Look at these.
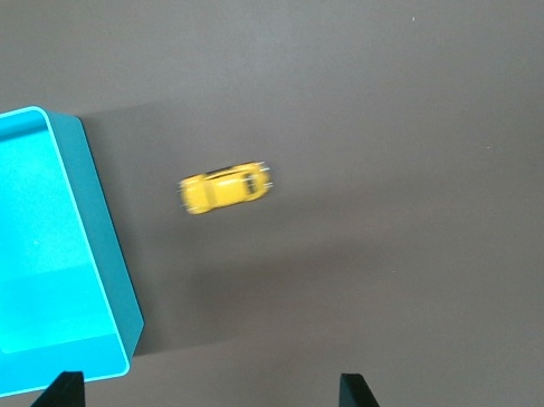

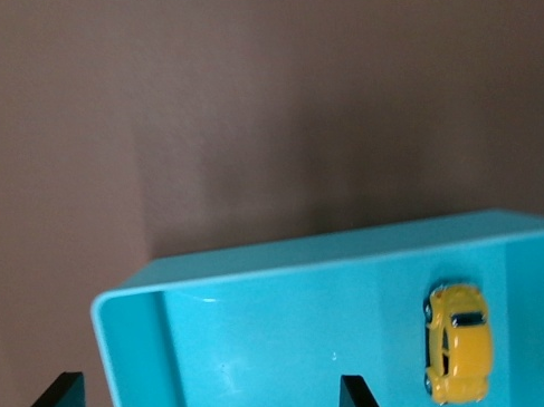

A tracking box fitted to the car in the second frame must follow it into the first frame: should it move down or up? up
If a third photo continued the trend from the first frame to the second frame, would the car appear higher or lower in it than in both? lower
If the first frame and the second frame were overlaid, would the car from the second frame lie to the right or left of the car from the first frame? right
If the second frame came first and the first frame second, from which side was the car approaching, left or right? right
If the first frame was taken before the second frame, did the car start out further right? no
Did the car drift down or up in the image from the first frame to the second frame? down
